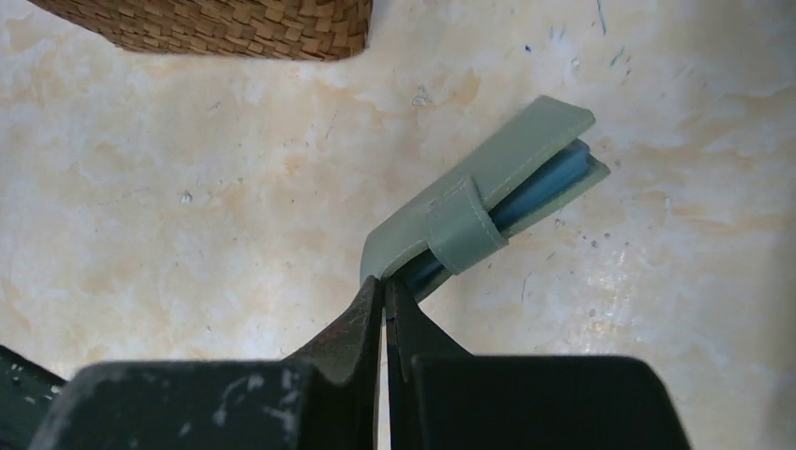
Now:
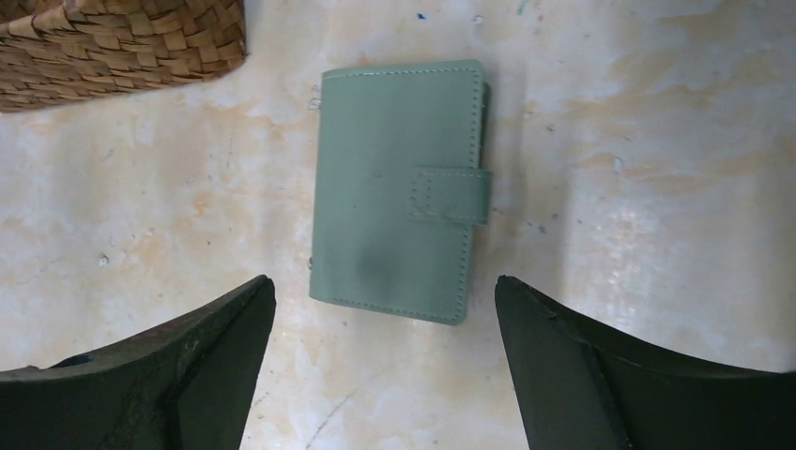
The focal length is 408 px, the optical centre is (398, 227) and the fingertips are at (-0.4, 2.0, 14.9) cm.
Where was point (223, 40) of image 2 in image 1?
[354, 31]
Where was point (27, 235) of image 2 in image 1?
[117, 162]
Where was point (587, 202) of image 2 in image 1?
[637, 228]
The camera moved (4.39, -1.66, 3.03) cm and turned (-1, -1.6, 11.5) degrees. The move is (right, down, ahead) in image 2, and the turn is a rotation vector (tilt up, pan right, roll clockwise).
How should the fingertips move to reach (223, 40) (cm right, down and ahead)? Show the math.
In image 1: (354, 31)
Lens distortion: small
Corrected for the turn = (354, 31) rotated by (1, 1.6, -11.5) degrees = (326, 35)
Disparity in x = 326 - 223 = 103 px
Pixels from centre = 326 - 398 = -72 px
Depth = (focal length * move right - pixels from centre * move ahead) / disparity = (408 * 4.39 - (-72) * 3.03) / 103 = (1791.12 - (-218.16)) / 103 = 2009.28 / 103 = 19.5 cm
Right of the camera ~ -8.5 cm
Down from the camera ~ -9.1 cm
Offset = (right, down, depth) - fingertips = (-8.5, -9.1, 19.5) - (-0.4, 2.0, 14.9) = (-8.1, -11.1, 4.6) cm
Would the fingertips close on that exact spot? no
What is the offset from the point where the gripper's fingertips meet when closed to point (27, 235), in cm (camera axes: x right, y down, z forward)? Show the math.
In image 1: (117, 162)
Lens distortion: small
Corrected for the turn = (117, 162) rotated by (1, 1.6, -11.5) degrees = (125, 211)
Disparity in x = 125 - 27 = 98 px
Pixels from centre = 125 - 398 = -273 px
Depth = (focal length * move right - pixels from centre * move ahead) / disparity = (408 * 4.39 - (-273) * 3.03) / 98 = (1791.12 - (-827.19)) / 98 = 2618.31 / 98 = 26.7 cm
Right of the camera ~ -24.7 cm
Down from the camera ~ 0.5 cm
Offset = (right, down, depth) - fingertips = (-24.7, 0.5, 26.7) - (-0.4, 2.0, 14.9) = (-24.3, -1.5, 11.8) cm
Would the fingertips close on that exact spot? no
